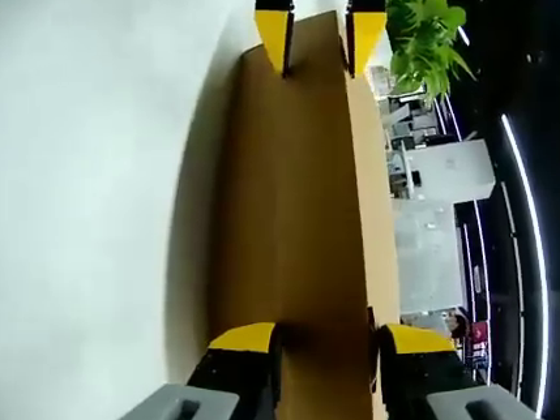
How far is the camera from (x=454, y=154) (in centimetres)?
440.0

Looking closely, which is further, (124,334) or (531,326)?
(531,326)

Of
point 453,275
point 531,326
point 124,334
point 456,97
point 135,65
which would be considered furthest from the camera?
point 456,97

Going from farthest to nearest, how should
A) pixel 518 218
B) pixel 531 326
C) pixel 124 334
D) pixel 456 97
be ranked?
1. pixel 456 97
2. pixel 518 218
3. pixel 531 326
4. pixel 124 334

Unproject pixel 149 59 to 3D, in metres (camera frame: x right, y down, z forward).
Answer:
(-0.085, -0.092, 0.139)

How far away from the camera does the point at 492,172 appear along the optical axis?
13.438 feet

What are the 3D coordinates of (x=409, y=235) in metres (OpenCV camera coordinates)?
(0.498, 0.102, 0.980)

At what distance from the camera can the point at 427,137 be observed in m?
4.73

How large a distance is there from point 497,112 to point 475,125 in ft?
2.89

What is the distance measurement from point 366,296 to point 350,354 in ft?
0.08

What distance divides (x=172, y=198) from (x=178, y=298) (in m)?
0.06

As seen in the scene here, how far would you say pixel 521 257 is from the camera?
3.53 meters

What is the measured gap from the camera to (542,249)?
2.53 m

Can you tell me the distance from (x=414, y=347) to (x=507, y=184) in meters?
5.70

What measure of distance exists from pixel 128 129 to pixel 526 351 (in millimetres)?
5869

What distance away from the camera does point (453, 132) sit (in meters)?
4.46

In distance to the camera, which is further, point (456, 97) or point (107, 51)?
point (456, 97)

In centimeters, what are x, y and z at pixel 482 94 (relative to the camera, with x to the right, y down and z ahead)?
(371.0, -218.9, 377.2)

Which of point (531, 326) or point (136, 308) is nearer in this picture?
point (136, 308)

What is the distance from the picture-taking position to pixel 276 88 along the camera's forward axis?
0.17 meters

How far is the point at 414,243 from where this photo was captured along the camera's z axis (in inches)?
38.15

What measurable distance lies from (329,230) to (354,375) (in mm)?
65

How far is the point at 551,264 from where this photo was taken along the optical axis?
2275 mm
